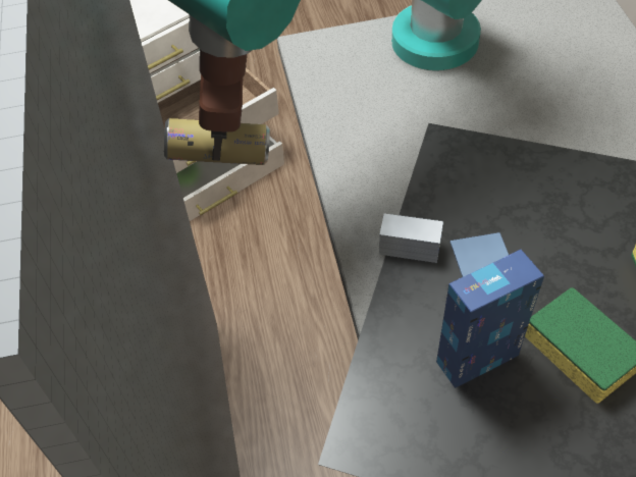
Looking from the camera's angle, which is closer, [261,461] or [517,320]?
[517,320]

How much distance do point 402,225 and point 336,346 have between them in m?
0.973

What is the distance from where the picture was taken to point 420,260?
105.5 centimetres

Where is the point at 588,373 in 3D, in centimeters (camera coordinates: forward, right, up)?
(91.0, 29.8, -14.9)

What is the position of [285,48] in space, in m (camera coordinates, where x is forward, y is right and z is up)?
(1.321, -0.053, 0.312)

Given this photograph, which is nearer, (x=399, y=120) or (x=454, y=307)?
(x=454, y=307)

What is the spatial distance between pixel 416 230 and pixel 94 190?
0.523 m

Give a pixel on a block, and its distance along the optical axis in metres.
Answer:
[410,237], 1.024 metres

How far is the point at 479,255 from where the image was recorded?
3.453 feet

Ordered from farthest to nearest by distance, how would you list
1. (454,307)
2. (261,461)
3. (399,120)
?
(261,461)
(399,120)
(454,307)

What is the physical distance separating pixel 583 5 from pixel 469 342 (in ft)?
2.442

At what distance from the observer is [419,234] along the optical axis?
1026 mm

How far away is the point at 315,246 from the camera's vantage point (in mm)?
2149

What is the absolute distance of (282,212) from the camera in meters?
2.223

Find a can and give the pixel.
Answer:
(201, 145)

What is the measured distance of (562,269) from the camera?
103.9 cm

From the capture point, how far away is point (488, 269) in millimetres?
840

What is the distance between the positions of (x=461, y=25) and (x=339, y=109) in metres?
0.231

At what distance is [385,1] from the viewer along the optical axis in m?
2.757
